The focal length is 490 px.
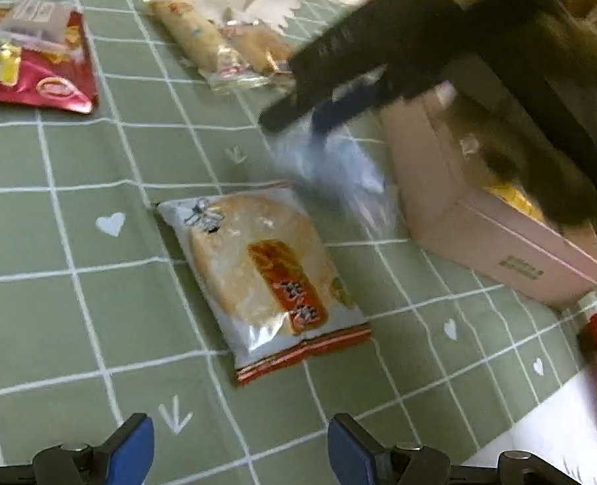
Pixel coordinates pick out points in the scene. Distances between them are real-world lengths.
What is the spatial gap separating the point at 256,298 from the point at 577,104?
0.17 m

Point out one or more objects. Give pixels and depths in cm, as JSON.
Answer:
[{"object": "brown packet", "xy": [256, 46], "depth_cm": 37.4}, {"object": "red packet", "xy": [16, 61], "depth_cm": 23.5}, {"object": "pink box", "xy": [489, 218], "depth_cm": 32.8}, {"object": "rice-cracker packet", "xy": [271, 278], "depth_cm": 23.1}, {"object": "yellow stick packet", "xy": [194, 30], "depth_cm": 34.7}]

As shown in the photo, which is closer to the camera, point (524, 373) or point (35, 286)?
point (35, 286)

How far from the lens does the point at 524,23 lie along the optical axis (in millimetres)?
190

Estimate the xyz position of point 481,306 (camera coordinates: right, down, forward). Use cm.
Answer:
(13.7, 4.4, 35.0)

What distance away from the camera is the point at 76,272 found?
20.1 centimetres

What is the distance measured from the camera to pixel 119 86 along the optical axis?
0.29 metres

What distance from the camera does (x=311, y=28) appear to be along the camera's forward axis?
1.681 feet

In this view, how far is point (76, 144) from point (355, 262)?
0.577 feet

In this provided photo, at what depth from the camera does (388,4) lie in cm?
20.1

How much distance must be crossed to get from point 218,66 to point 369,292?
18.9cm

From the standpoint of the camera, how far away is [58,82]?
250 mm

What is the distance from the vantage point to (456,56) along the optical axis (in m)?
0.22

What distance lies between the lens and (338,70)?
0.722 ft

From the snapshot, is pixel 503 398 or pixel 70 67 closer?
pixel 70 67

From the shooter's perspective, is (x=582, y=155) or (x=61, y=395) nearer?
(x=61, y=395)

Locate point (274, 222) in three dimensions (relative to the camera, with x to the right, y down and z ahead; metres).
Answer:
(-0.012, -0.010, 0.256)

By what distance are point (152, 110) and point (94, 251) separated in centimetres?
12.0
